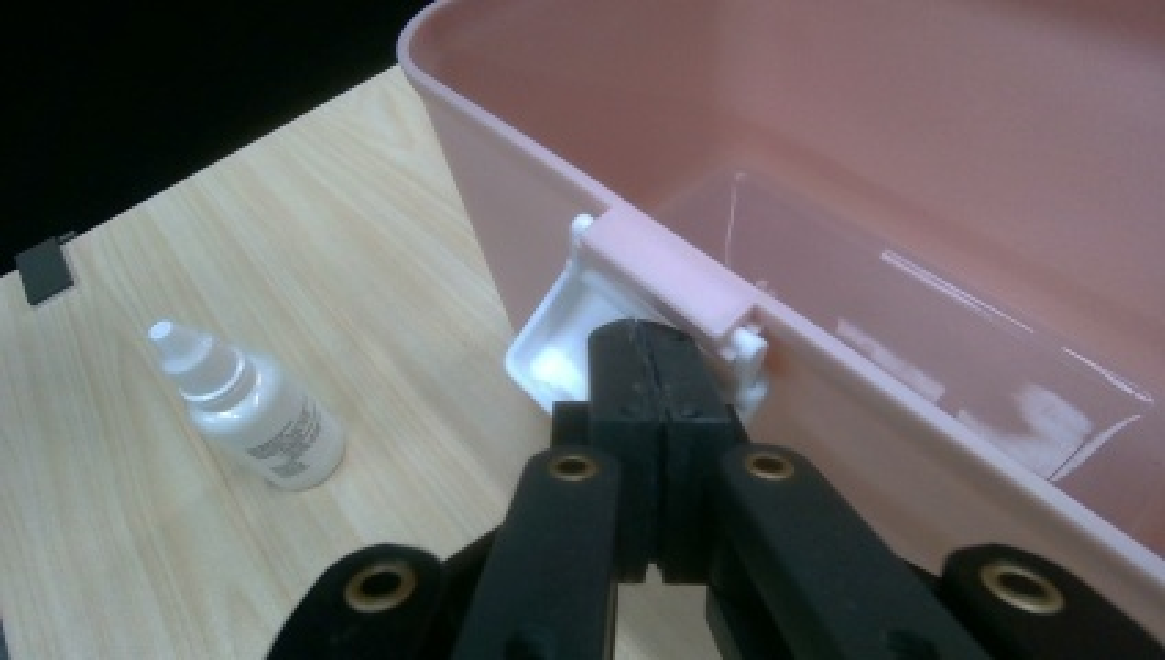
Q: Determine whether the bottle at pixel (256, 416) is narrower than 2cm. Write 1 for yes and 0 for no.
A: 0
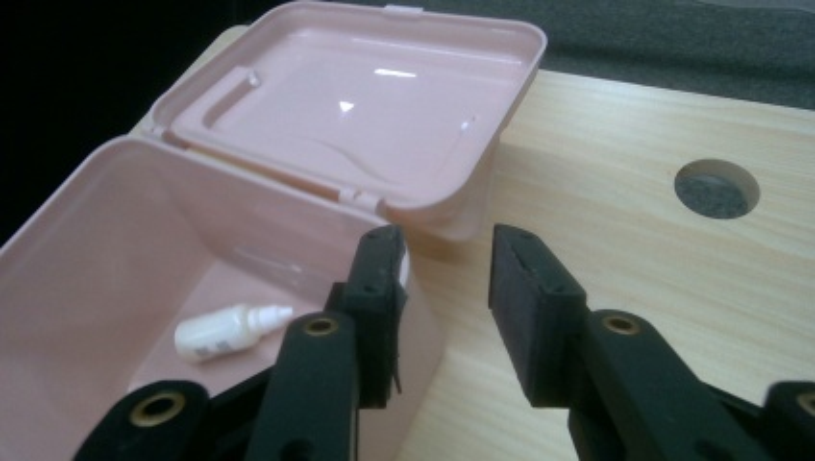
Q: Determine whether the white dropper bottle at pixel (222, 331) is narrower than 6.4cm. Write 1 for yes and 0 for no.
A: 1
